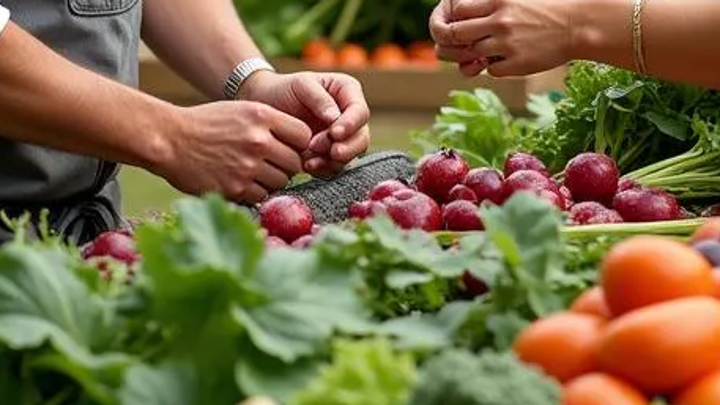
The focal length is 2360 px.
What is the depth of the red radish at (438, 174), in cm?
279.3
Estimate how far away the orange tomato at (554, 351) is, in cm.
197.2
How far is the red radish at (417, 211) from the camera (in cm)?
258.8
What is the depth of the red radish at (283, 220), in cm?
254.3
